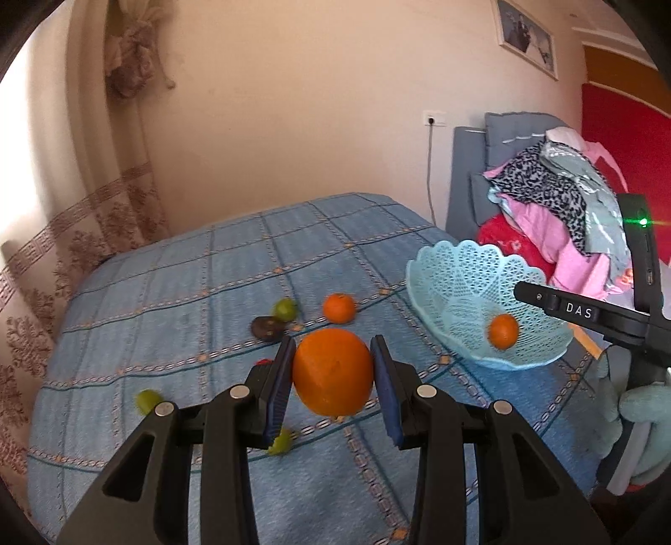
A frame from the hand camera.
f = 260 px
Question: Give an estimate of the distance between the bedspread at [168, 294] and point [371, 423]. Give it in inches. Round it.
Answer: 14 inches

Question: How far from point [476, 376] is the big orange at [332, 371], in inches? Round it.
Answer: 8 inches

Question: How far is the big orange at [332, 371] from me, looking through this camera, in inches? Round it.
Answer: 4 inches

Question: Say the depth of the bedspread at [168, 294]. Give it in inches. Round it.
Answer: 15 inches

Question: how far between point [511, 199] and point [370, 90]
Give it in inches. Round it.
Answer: 38 inches

